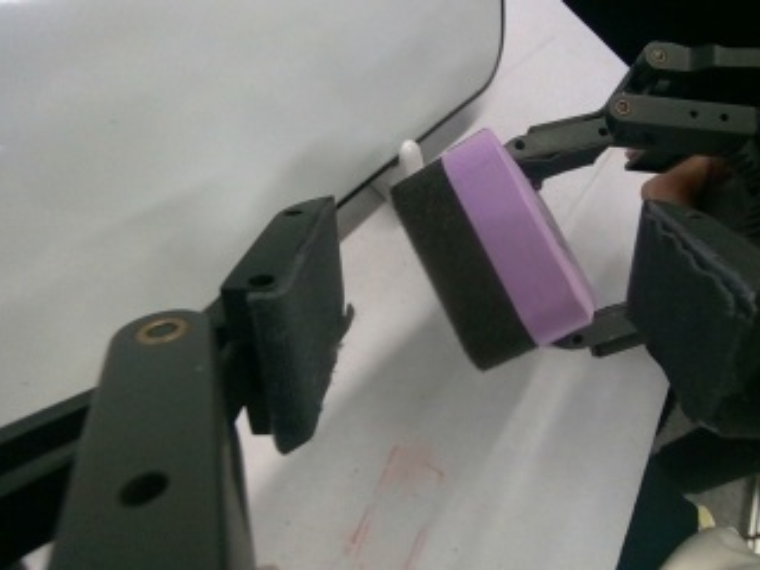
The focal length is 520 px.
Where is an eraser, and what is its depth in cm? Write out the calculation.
Location: (511, 238)
Opposite edges: (444, 154), (540, 345)
Apparent size = √((540 − 444)² + (345 − 154)²) = 214 px
Physical size ≈ 4.5 cm
Distance = focal length × physical size / apparent size = 520 × 4.5 / 214 = 10.9 cm
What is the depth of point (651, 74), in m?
0.167
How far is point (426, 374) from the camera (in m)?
0.225
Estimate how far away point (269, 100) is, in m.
0.160
